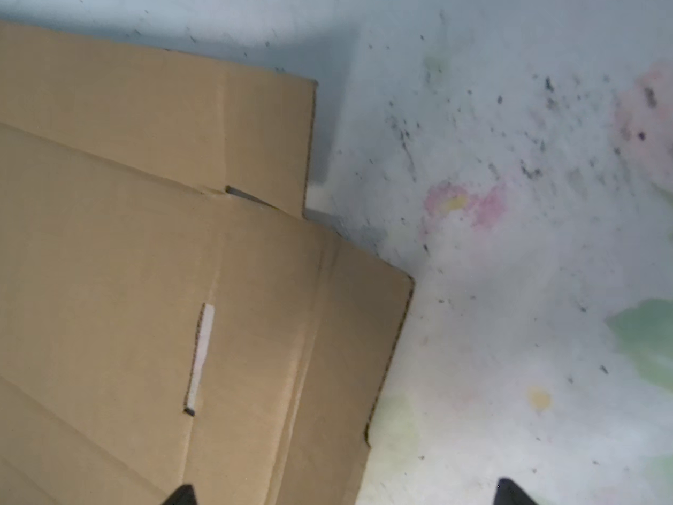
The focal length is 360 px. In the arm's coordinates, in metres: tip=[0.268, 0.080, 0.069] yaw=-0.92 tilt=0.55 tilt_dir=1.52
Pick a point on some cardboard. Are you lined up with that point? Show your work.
Cardboard: at (62, 184)
Spot straight below the gripper: (398, 407)
Error right in the picture: about -0.196 m
Error up in the picture: about 0.095 m
Picture right, in the arm's axes = (cos(yaw), sin(yaw)) = (cos(-0.92), sin(-0.92)) = (0.606, -0.796)
Picture up, in the arm's axes = (-sin(yaw), cos(yaw)) = (0.796, 0.606)
Move = error right * picture right + error up * picture up = -0.196 * (0.606, -0.796) + 0.095 * (0.796, 0.606) = (-0.043, 0.214) m
Target = tip + move = (0.268, 0.080) + (-0.043, 0.214) = (0.225, 0.294) m
Length of the move = sqrt((-0.043)^2 + 0.214^2) = 0.218 m
Lined up (within 0.02 m)? 0.218 >= 0.02, so no
